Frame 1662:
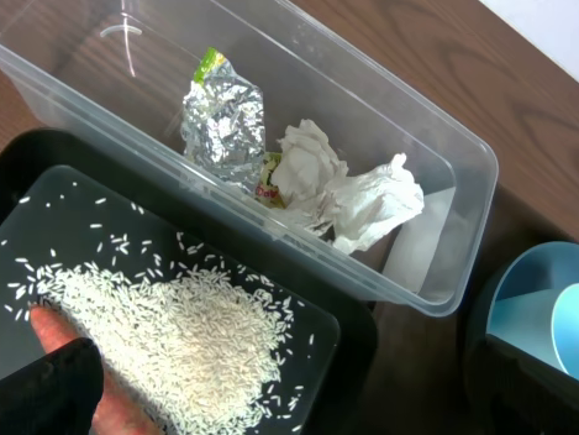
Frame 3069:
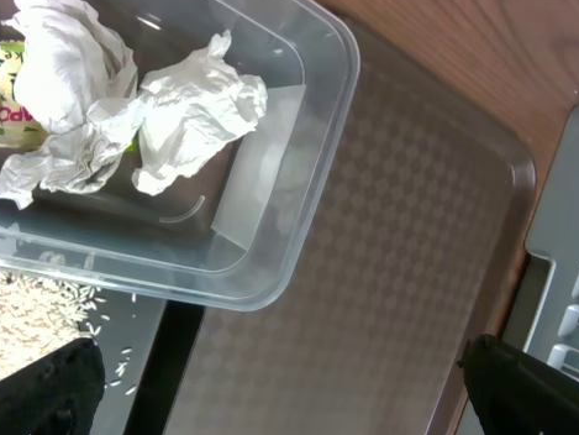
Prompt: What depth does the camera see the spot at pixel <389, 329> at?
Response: around 35.2 cm

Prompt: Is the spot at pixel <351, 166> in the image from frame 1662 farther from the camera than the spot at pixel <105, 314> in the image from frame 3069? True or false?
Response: true

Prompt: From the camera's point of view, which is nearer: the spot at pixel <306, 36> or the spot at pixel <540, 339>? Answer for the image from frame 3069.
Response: the spot at pixel <306, 36>

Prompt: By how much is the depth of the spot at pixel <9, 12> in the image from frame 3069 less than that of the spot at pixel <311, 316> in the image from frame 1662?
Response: 12.5 cm

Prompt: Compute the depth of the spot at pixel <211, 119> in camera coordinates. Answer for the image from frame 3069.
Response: around 18.5 cm

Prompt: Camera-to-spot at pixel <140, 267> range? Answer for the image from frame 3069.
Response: around 16.0 cm

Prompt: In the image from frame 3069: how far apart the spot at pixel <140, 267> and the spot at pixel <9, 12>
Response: around 14.1 cm

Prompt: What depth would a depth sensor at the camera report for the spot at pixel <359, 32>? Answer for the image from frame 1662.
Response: around 39.9 cm

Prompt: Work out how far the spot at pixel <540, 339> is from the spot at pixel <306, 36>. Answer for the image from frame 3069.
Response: around 37.3 cm

